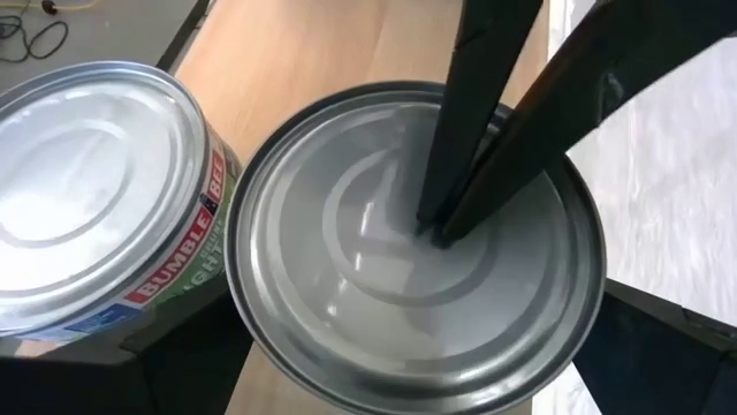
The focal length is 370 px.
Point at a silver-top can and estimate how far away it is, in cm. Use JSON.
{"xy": [344, 265], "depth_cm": 8.9}
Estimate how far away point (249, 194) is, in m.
0.09
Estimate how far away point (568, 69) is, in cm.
6.7
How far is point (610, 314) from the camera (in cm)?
8.0
